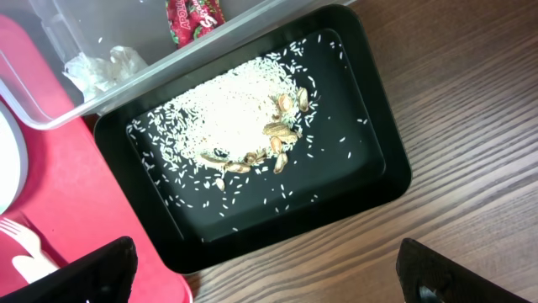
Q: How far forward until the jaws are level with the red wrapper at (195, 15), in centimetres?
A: 21.8 centimetres
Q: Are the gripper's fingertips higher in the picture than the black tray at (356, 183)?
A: no
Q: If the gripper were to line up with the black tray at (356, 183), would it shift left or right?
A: right
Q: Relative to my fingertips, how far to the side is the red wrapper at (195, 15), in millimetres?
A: left: 69 millimetres
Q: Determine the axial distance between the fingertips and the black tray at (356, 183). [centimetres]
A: 18.4 centimetres
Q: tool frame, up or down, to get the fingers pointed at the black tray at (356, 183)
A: down
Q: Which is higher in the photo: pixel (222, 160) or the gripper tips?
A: pixel (222, 160)
